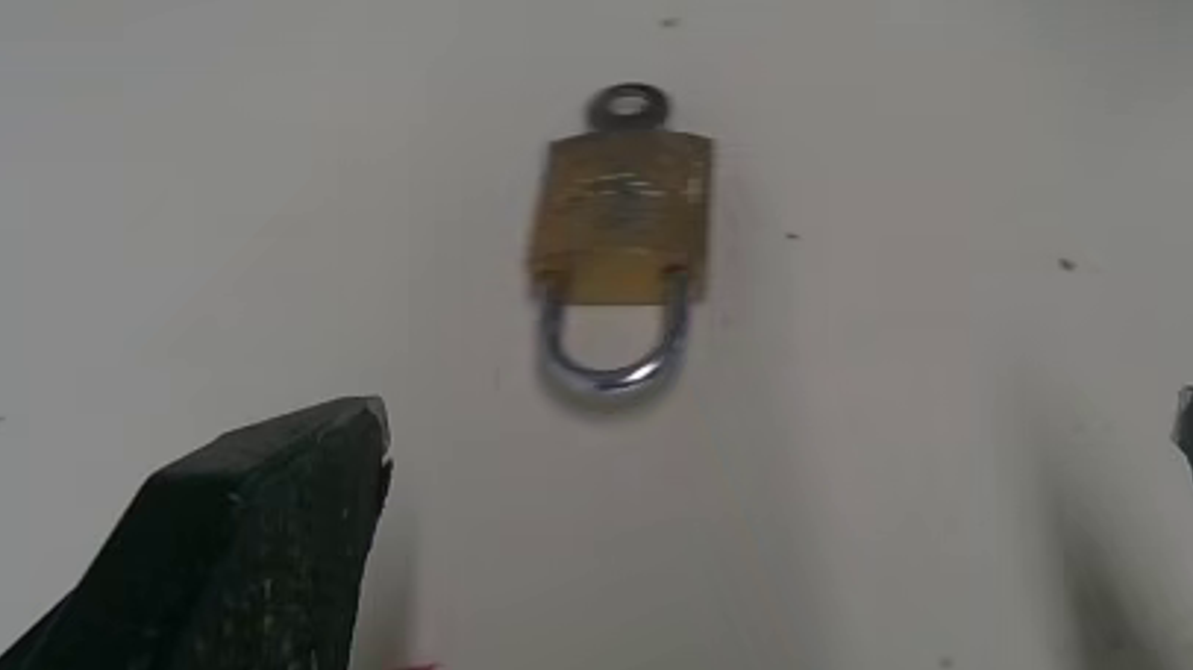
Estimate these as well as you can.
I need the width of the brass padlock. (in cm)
2.2 centimetres.
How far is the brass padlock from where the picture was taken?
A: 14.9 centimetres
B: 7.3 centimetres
A
